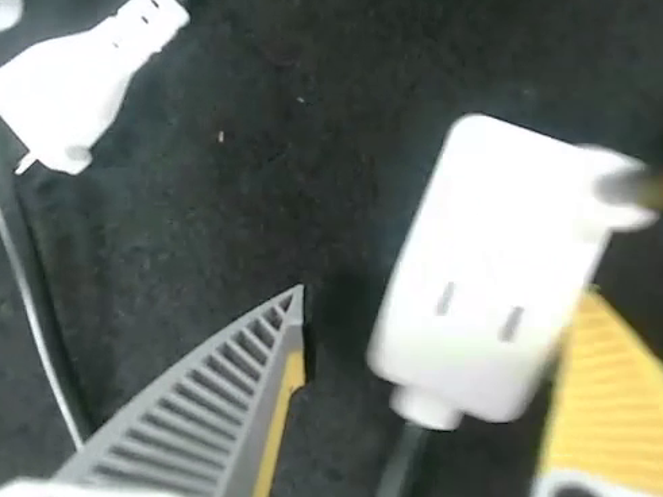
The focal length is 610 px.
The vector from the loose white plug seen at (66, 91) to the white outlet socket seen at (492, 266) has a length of 3.5 inches.
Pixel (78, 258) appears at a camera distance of 5.4 inches.
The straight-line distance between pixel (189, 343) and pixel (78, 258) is 1.2 inches.
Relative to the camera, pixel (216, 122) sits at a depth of 5.1 inches.
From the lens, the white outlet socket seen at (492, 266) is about 4.4 inches away.
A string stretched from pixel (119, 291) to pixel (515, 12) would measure 4.0 inches.
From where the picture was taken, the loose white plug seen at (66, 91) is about 4.8 inches away.
